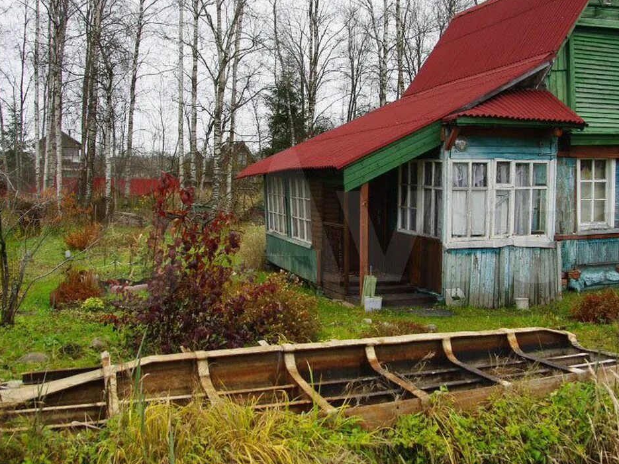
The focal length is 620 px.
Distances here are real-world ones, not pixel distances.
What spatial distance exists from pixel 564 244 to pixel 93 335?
30.5 ft

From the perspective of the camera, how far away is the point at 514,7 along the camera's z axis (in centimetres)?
1523

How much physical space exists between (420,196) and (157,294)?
655 cm

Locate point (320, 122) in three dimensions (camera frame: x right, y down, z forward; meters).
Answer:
(0.57, -5.43, 30.76)

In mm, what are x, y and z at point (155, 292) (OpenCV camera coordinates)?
(-1826, 716, 7497)

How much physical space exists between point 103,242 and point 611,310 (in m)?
13.6

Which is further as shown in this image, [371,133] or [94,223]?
[94,223]

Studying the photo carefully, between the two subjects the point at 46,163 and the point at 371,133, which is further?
the point at 46,163

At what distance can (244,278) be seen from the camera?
41.5 feet

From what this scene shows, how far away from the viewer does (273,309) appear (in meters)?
8.20

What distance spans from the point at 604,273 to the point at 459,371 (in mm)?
7235

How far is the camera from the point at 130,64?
26597 millimetres

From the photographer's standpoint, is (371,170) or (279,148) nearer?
(371,170)

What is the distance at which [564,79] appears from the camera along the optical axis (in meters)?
12.6

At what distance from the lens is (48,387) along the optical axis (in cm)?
589

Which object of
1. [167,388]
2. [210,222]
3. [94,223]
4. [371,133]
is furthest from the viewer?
[94,223]

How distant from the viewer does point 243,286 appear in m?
8.81

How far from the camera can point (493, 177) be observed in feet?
37.2

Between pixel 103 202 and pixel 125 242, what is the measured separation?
18.5ft

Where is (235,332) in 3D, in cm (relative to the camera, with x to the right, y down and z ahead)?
(-92, 125, 781)

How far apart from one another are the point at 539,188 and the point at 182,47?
15686 millimetres

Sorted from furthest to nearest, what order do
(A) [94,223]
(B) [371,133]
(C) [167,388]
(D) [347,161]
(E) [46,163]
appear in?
(E) [46,163] > (A) [94,223] > (B) [371,133] > (D) [347,161] > (C) [167,388]

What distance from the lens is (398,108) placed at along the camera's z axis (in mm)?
15733
